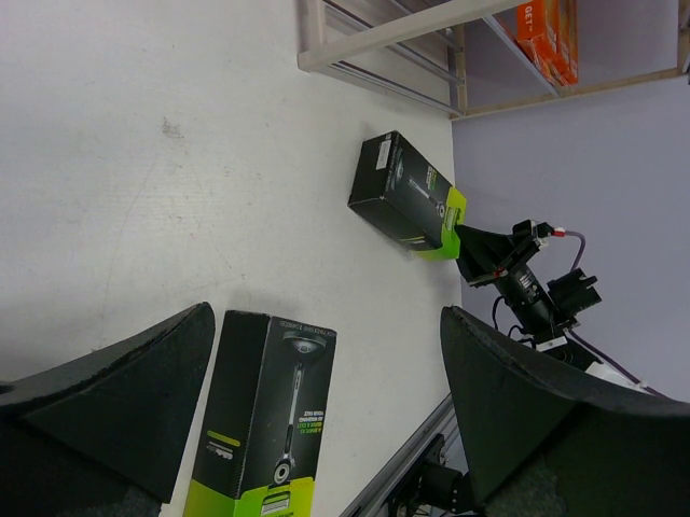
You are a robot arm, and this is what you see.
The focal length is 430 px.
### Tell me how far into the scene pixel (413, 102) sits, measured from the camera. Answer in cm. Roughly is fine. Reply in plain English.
In this image, the depth of pixel (413, 102) is roughly 67 centimetres.

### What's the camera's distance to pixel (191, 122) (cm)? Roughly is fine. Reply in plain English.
In this image, the depth of pixel (191, 122) is roughly 34 centimetres.

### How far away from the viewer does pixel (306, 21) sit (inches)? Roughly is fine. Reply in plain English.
The camera sees pixel (306, 21) at a depth of 18 inches.

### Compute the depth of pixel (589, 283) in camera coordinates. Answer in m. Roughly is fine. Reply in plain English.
Looking through the camera, pixel (589, 283) is about 0.60 metres away.

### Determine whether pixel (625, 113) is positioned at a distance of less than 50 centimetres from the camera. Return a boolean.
false

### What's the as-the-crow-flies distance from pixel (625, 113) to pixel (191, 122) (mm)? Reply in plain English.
Pixel (625, 113) and pixel (191, 122) are 719 millimetres apart.

